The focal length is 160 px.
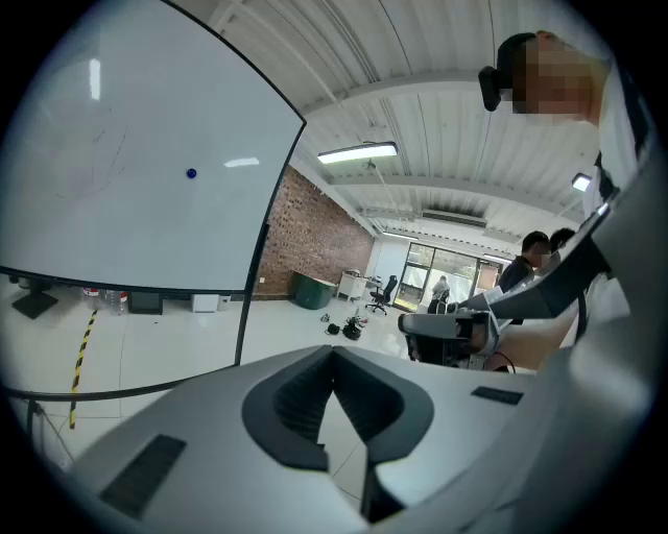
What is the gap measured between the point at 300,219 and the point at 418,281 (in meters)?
4.92

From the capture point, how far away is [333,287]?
403.3 cm

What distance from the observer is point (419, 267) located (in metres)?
5.77

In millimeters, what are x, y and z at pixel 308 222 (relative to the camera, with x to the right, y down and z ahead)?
(-676, -1022, 3784)

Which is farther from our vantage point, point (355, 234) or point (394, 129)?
point (355, 234)

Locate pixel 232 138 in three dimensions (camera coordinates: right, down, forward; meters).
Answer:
(-0.444, -0.541, 0.496)

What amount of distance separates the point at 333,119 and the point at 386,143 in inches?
41.62

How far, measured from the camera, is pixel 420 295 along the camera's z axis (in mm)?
5668

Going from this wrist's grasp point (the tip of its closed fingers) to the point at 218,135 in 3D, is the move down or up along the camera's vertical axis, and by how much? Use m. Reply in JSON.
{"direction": "up", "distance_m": 0.579}

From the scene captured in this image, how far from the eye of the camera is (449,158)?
205.5 centimetres

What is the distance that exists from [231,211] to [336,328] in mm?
2607

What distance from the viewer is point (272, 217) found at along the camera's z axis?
298.6 centimetres

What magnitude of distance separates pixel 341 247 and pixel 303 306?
2388 mm

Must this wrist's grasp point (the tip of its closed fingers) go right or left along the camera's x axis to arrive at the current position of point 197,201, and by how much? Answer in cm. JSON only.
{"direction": "left", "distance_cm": 54.8}

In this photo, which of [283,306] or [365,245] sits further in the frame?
[365,245]

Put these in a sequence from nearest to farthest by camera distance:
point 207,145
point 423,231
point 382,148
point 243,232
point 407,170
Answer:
point 207,145, point 243,232, point 382,148, point 407,170, point 423,231

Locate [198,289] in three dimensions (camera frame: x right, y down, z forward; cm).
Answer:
(-60.0, 11.2, 56.0)

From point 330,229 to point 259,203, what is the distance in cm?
383.6

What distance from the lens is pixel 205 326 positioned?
5.341ft

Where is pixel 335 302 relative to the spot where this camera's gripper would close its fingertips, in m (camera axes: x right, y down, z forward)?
(-0.018, 1.135, 4.605)

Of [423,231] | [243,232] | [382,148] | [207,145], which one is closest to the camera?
[207,145]

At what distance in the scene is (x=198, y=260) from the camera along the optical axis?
53.9cm

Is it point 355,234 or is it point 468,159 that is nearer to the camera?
point 468,159

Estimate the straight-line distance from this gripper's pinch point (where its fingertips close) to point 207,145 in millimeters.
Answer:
795

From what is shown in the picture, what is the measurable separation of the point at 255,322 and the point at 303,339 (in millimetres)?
792

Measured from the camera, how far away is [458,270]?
5123 millimetres

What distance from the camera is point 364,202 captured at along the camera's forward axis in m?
5.08
